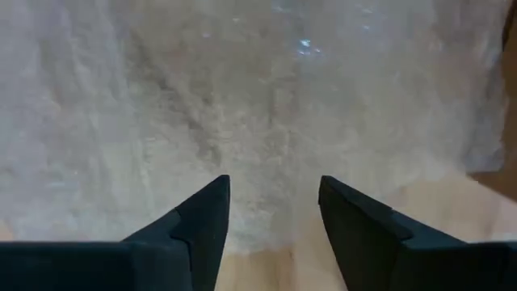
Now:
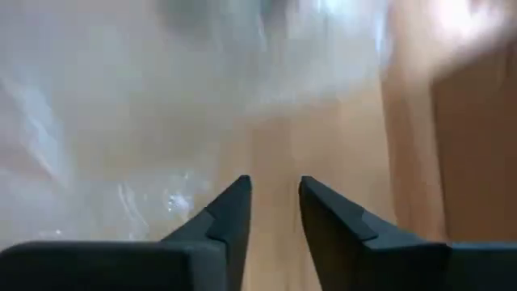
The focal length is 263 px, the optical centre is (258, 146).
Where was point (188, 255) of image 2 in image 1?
on the gripper
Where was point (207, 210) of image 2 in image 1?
on the gripper
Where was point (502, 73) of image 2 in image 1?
out of view
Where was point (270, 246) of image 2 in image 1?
[236, 77]
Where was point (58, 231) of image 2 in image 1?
out of view
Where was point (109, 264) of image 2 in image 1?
on the gripper
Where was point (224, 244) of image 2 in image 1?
on the gripper
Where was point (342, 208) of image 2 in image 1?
on the gripper
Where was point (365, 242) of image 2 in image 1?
on the gripper
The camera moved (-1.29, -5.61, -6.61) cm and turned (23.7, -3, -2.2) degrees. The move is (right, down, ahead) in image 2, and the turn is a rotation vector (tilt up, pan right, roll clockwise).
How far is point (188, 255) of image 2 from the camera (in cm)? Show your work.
In image 1: it moves with the camera, so can't triangulate
Depth ≈ 3.5 cm
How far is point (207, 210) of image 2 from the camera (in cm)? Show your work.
In image 1: it moves with the camera, so can't triangulate
Depth ≈ 7.4 cm
